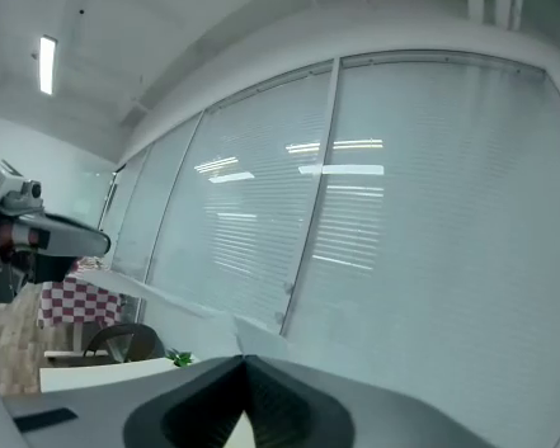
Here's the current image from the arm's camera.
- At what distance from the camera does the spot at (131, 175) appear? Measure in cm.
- 192.8 cm
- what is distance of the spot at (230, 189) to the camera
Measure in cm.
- 94.6 cm
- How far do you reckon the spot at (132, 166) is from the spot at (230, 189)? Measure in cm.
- 199.9 cm
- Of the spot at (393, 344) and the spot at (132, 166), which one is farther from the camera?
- the spot at (132, 166)
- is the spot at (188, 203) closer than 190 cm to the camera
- yes
